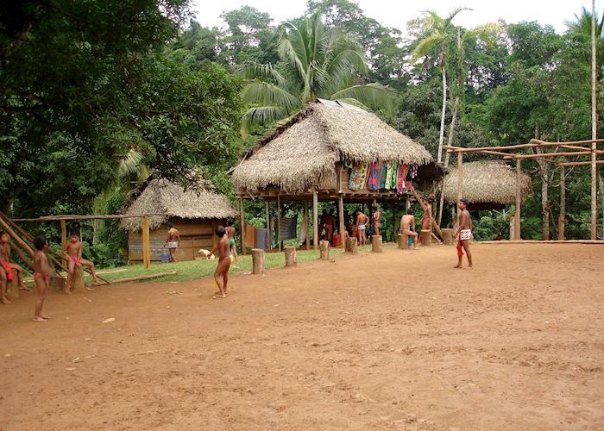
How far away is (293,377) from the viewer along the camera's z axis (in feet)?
16.1

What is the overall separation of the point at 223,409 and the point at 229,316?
3430 mm

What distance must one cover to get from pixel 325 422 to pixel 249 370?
4.71 feet

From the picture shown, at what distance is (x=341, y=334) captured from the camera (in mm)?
6324

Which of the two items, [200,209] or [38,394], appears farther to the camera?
[200,209]

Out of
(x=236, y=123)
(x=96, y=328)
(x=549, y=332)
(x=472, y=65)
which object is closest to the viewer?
(x=549, y=332)

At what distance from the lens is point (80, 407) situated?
439 cm

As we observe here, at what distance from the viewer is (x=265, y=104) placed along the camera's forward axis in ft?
83.5

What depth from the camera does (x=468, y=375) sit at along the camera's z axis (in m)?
4.67

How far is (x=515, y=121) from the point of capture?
78.1 feet

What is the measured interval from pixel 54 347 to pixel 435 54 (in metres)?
29.5

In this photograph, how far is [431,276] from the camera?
1047 cm

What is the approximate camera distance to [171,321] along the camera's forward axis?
7.49 metres

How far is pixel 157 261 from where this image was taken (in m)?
23.5

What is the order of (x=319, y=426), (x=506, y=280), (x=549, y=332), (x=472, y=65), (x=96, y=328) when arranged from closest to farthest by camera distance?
(x=319, y=426) → (x=549, y=332) → (x=96, y=328) → (x=506, y=280) → (x=472, y=65)

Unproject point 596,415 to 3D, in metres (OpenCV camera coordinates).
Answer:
(1.94, 1.32, 3.74)

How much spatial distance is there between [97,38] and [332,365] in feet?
22.2

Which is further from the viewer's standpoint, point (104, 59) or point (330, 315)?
point (104, 59)

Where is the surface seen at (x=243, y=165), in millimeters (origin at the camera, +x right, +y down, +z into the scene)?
(-2252, -1951, 21938)

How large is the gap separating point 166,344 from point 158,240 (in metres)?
17.8

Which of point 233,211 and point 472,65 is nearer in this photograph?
point 233,211

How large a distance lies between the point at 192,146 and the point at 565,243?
11177mm

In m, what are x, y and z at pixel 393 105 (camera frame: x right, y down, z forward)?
(4.55, -5.45, 28.11)
